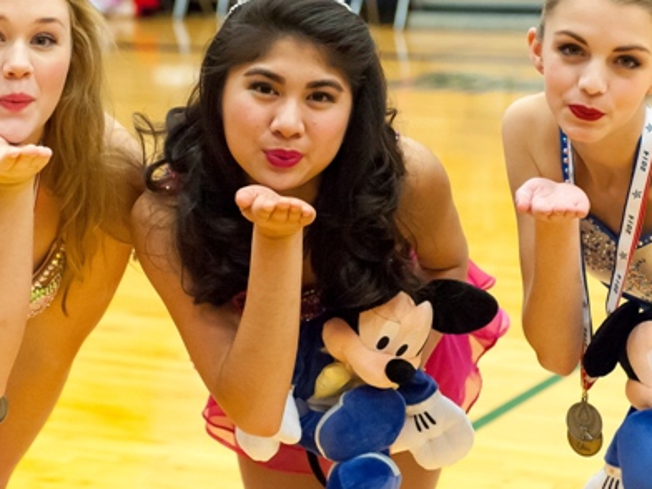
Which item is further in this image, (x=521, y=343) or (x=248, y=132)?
(x=521, y=343)

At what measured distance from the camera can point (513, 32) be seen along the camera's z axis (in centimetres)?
1400

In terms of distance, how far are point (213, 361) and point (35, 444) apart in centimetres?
198

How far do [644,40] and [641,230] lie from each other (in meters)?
0.31

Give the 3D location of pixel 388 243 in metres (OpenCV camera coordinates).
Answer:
(0.10, 0.00, 2.42)

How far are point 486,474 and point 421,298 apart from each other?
65.1 inches

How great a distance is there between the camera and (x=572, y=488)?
154 inches

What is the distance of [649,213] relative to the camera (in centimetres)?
244

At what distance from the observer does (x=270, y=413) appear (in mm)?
2292

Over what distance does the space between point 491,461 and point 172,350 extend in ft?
4.56

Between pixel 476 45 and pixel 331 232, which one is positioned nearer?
pixel 331 232

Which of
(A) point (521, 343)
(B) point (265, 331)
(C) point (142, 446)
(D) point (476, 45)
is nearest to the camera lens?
(B) point (265, 331)

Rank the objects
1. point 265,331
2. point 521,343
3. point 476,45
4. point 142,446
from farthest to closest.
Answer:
point 476,45
point 521,343
point 142,446
point 265,331

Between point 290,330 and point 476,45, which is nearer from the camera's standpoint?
point 290,330

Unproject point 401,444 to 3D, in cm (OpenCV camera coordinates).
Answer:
(12, 32, 242)

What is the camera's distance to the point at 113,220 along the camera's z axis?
2441 millimetres

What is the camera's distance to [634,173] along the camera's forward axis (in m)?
2.41

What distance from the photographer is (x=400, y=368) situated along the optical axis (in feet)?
7.80

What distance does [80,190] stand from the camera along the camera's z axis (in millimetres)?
2373

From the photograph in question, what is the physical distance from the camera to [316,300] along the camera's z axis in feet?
8.19

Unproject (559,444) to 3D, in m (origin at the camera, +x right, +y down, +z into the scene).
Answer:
(0.64, 0.55, 4.21)

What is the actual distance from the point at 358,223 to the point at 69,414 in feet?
7.49

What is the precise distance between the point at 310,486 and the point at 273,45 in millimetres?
762
